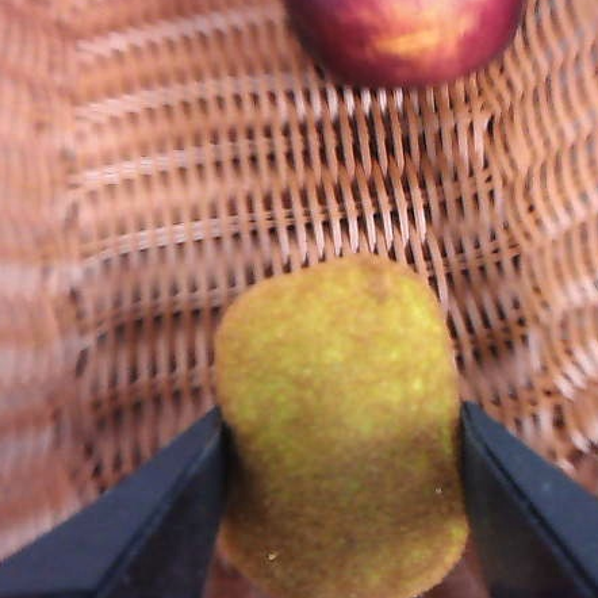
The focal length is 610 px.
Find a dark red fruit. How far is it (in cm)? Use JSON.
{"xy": [405, 4], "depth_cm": 15.1}
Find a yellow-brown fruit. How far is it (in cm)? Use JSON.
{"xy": [342, 437], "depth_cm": 10.4}
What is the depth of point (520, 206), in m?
0.19
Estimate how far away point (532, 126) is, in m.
0.18
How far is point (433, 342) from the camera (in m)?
0.11
